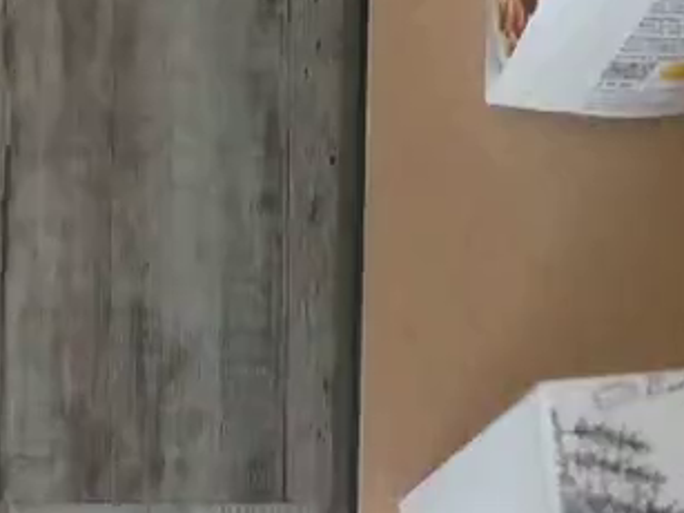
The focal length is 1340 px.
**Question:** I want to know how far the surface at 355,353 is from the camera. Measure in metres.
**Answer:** approximately 0.420 m

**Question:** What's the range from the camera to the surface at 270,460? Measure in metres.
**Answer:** approximately 0.410 m

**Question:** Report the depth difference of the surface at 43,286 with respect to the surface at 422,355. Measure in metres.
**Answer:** approximately 0.072 m

